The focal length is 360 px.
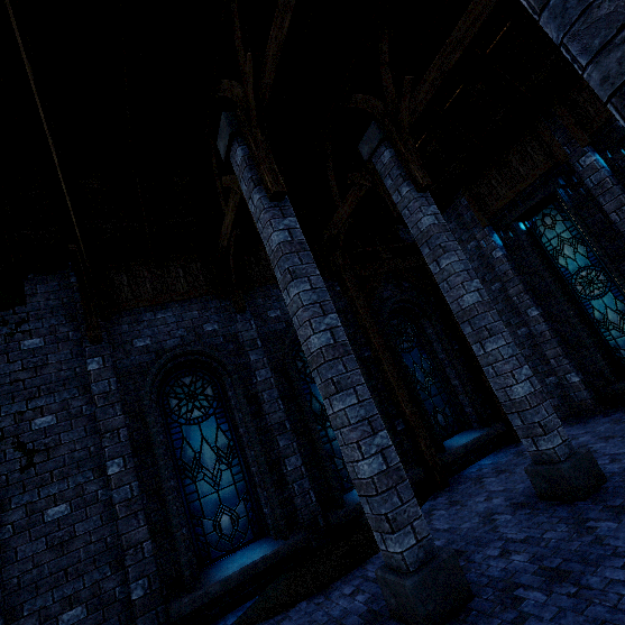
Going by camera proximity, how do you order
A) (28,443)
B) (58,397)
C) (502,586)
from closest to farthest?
(502,586) → (28,443) → (58,397)

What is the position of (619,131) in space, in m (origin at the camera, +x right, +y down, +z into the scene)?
(6.61, -3.89, 7.72)

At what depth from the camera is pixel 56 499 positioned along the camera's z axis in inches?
233

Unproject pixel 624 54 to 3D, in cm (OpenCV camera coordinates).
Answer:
(140, -116, 161)

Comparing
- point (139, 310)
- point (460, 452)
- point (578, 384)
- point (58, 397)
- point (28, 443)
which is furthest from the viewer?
point (578, 384)

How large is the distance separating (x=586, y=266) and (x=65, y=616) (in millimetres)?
12650

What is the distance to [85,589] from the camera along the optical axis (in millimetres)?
5605

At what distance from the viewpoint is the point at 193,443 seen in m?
7.36

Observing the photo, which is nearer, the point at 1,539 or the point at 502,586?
the point at 502,586

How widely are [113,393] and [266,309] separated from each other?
3687 millimetres

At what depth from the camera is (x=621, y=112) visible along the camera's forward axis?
1.68 m

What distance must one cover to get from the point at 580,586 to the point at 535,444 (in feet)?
7.69

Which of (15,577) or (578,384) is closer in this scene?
(15,577)

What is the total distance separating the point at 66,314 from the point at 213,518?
195 inches

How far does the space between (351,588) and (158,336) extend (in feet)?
18.8

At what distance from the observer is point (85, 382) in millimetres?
6767

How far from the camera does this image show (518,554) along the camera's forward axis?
4416 mm

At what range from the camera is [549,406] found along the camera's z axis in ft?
18.6

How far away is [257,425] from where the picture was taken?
758 centimetres

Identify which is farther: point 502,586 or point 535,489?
point 535,489

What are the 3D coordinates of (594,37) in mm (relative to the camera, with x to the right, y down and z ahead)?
(1329, -1299, 1691)

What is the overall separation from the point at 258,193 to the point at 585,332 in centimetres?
892

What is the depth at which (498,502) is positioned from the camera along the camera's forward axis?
245 inches
